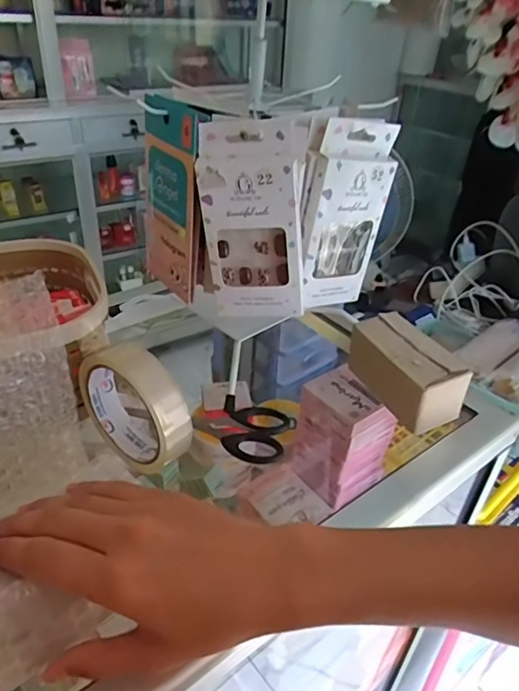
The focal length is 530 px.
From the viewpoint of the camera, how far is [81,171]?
1.660 metres

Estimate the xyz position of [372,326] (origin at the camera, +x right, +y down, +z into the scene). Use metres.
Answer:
(0.101, -0.017, 0.470)

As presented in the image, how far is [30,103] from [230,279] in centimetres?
161.5

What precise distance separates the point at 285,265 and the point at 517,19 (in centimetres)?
86.3

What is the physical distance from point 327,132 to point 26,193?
64.72 inches

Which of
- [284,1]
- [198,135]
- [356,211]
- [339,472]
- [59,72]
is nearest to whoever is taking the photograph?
[198,135]

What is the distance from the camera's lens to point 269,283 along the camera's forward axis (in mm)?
404

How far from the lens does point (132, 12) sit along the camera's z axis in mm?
1718

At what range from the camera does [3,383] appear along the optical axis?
13.58 inches

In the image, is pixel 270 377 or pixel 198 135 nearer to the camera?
pixel 198 135

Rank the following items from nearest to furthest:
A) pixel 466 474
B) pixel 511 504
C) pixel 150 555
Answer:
pixel 150 555 → pixel 466 474 → pixel 511 504

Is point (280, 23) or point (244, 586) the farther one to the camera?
point (280, 23)

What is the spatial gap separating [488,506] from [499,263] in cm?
60.5

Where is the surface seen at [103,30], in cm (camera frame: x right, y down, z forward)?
(-54.4, -109.8, 183.6)

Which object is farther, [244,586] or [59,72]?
[59,72]

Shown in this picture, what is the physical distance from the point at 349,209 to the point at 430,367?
0.467 ft

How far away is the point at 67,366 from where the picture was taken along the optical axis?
368mm

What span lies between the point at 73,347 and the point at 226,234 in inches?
5.36

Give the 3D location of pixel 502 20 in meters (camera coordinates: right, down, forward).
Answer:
(0.430, -0.576, 0.935)

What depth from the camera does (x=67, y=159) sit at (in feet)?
5.357

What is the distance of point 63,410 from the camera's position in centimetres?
37.4

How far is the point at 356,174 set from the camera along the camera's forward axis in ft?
1.261

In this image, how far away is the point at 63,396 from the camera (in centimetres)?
37.1
